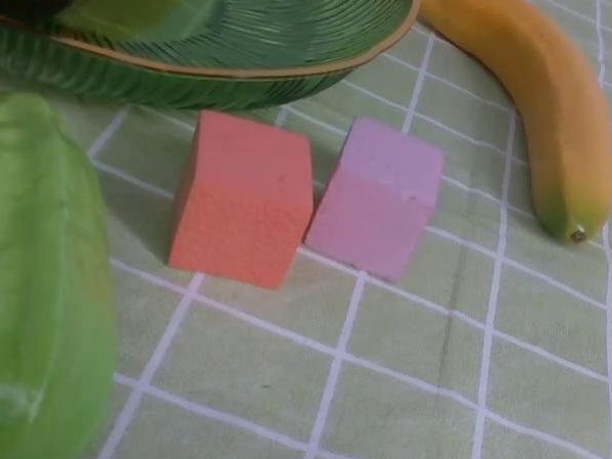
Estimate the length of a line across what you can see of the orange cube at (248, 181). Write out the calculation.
Physical size ≈ 4.9 cm
Opposite edges: (226, 277), (262, 123)
Size in the image = √((262 - 226)² + (277 - 123)²) = 158 px
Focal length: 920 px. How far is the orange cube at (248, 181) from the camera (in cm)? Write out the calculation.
Distance = focal length × physical size / size in the image = 920 × 4.9 / 158 = 28.5 cm
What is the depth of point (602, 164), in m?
0.374
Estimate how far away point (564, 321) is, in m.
0.336
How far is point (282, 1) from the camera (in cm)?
41.8
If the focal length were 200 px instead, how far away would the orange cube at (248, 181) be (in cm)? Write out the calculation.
Distance = focal length × physical size / size in the image = 200 × 4.9 / 158 = 6.2 cm
